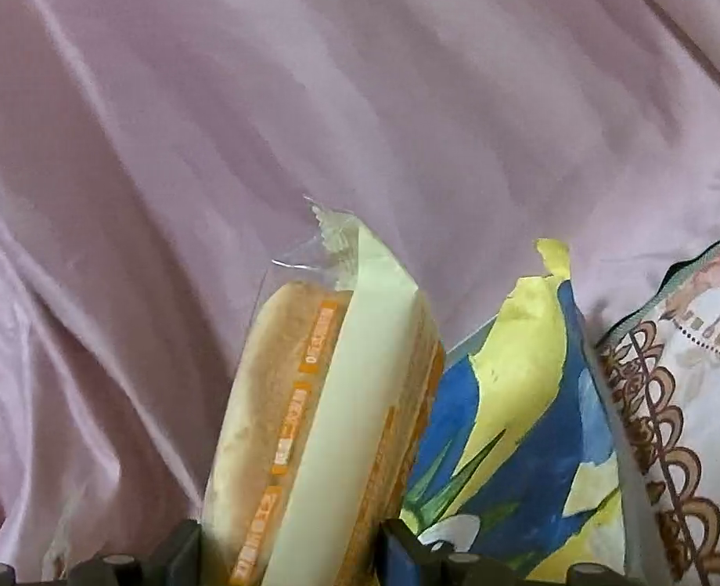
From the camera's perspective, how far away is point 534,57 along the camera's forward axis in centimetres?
41.1

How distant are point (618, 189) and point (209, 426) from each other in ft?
1.413

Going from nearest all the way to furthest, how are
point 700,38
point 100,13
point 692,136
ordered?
point 700,38
point 692,136
point 100,13

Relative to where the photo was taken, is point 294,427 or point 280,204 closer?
point 294,427

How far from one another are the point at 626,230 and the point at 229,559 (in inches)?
16.99

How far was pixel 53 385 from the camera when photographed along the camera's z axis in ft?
1.502

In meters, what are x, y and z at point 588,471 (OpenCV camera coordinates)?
(0.090, 0.065, 0.205)

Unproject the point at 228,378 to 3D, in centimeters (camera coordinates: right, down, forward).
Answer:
(-12.8, 8.3, 55.2)

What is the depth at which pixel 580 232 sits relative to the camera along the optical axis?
1.497ft

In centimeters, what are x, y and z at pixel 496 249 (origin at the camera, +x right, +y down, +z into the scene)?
(11.0, -3.7, 45.9)

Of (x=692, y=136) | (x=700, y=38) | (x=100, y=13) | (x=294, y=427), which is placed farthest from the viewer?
(x=100, y=13)

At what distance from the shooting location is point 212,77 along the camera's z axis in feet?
1.414

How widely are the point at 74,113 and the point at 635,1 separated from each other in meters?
0.525

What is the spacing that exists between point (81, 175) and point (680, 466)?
51.2 cm

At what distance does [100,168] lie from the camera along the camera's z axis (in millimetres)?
507

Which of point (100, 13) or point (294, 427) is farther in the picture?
point (100, 13)

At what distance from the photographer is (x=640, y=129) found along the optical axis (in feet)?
1.407

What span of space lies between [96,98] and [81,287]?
8.18 inches

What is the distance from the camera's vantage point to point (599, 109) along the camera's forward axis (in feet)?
1.394

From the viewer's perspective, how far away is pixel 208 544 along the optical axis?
0.353ft

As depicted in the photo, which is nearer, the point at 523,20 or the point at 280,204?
the point at 523,20

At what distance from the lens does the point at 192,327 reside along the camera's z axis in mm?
550

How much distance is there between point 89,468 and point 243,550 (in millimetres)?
410
